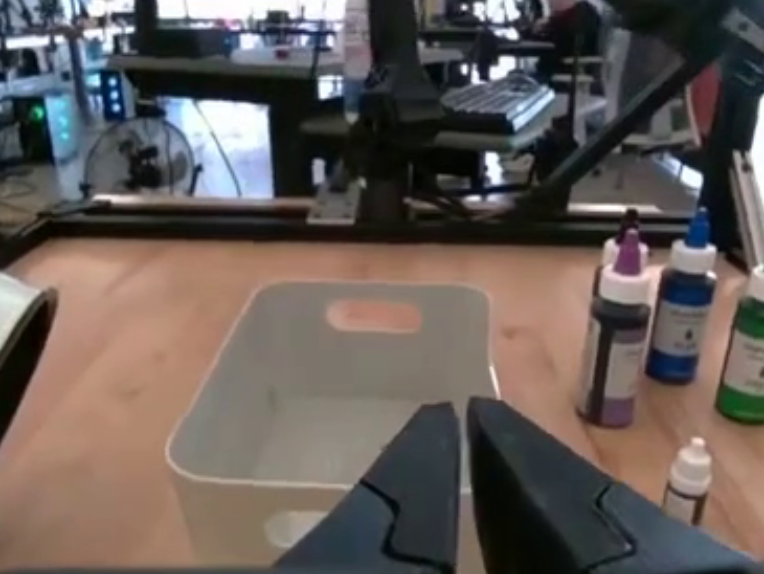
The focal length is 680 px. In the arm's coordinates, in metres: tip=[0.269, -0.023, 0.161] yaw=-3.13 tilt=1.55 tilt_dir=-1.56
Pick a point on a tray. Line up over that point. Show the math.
Tray: at (325, 407)
Going straight down, the gripper lands: below the image
Error right in the image ≈ -0.048 m
Error up in the image ≈ 0.281 m
Image right, in the arm's axes = (cos(yaw), sin(yaw)) = (cos(-3.13), sin(-3.13)) = (-1.000, -0.012)
Image up, in the arm's axes = (-sin(yaw), cos(yaw)) = (0.012, -1.000)
Move = error right * image right + error up * image up = -0.048 * (-1.000, -0.012) + 0.281 * (0.012, -1.000) = (0.051, -0.280) m
Goal = tip + move = (0.269, -0.023) + (0.051, -0.280) = (0.320, -0.303) m
Length of the move = sqrt(0.051^2 + (-0.280)^2) = 0.285 m
Lined up already (within 0.02 m)? 0.285 >= 0.02, so no
